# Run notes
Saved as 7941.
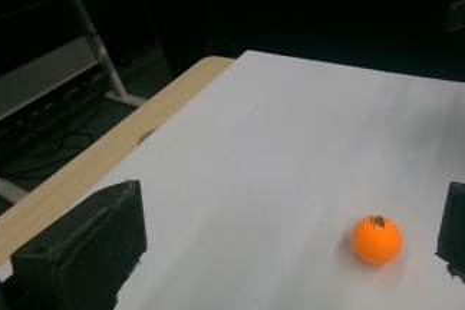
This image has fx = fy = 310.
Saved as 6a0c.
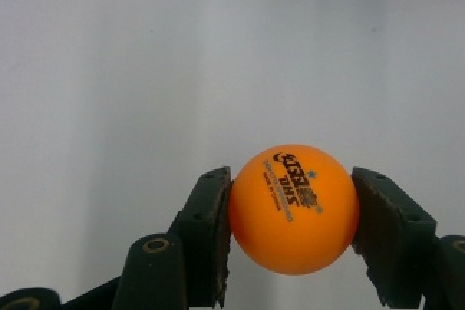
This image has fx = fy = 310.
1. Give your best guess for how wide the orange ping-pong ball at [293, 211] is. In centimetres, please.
3.3
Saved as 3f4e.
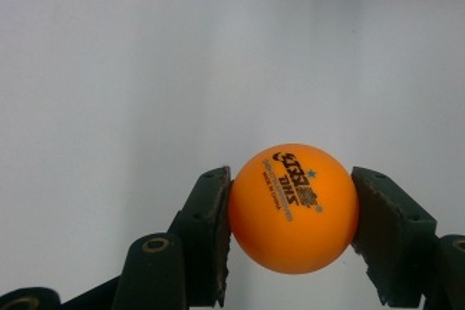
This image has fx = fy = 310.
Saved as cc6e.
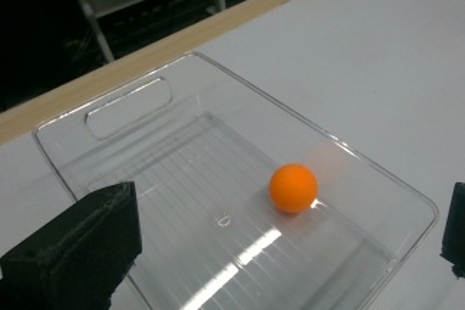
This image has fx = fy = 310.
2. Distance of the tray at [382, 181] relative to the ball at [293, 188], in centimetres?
10.1
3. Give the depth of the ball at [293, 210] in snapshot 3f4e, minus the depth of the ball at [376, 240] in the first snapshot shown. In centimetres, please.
-17.7
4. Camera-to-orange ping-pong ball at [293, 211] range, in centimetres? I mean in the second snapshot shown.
6.8
